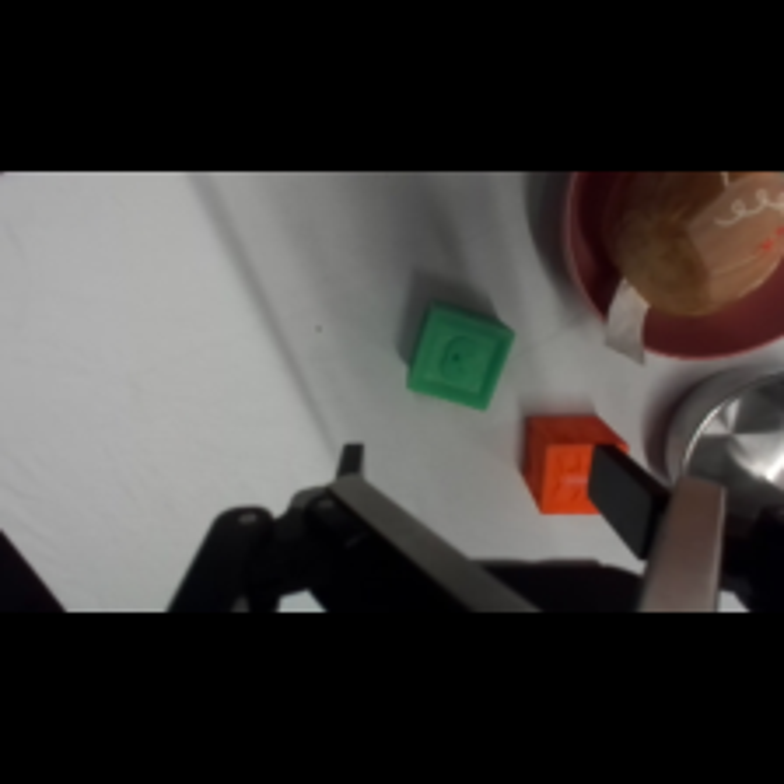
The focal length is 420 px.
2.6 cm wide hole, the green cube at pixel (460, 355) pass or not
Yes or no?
No
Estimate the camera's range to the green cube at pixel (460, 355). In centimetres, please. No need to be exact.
28
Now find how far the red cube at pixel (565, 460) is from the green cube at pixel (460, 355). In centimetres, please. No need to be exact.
10
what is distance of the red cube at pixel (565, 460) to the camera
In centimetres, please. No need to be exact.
29
